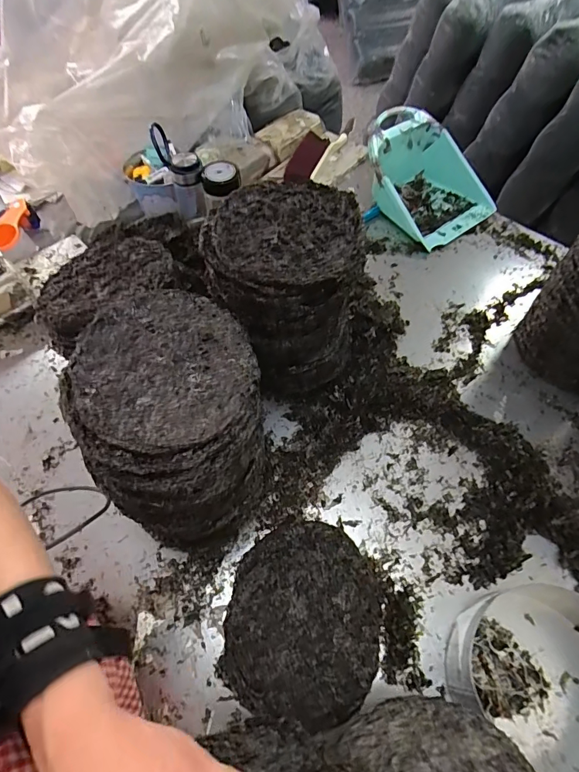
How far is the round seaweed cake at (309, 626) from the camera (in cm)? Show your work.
Edges: (311, 520), (311, 732)
True size ≈ 28.4 cm
Size in pixels = 732 - 520 = 212 px
Focal length ≈ 400 px
Depth = focal length × true size / size in pixels = 400 × 28.4 / 212 = 53.6 cm
